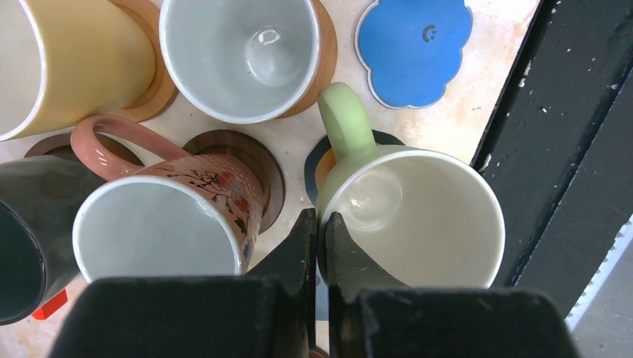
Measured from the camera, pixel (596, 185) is 23.1 centimetres away.
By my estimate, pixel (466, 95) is 22.4 centimetres from the camera.
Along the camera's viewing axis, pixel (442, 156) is 12.9 centimetres out.
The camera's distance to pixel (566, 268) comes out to 25.3 centimetres.
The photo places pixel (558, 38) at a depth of 20.9 centimetres.
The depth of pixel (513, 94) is 22.2 centimetres.
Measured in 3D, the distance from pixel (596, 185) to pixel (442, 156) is 18.3 centimetres.
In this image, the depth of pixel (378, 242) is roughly 19.4 centimetres.
